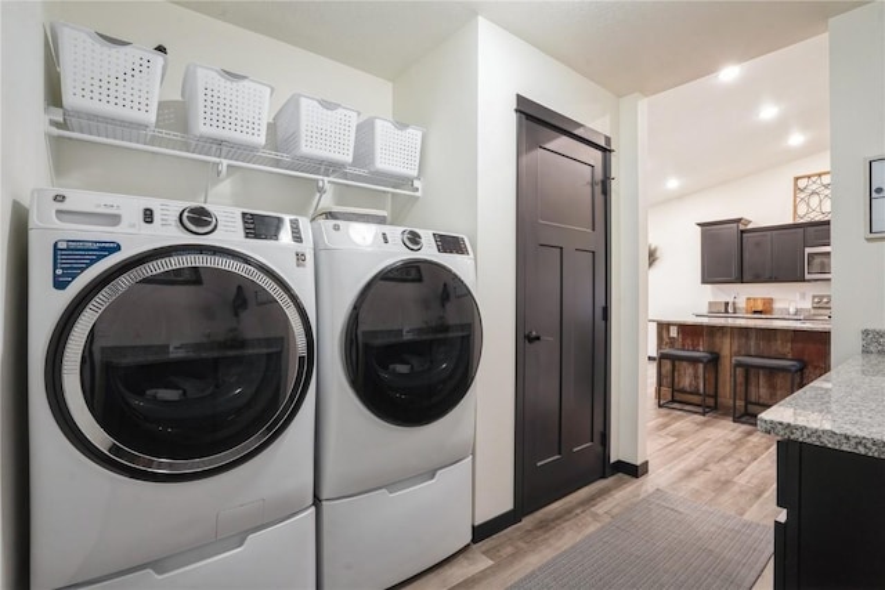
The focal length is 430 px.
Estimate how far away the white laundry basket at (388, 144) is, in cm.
201.6
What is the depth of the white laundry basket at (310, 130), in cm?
177.0
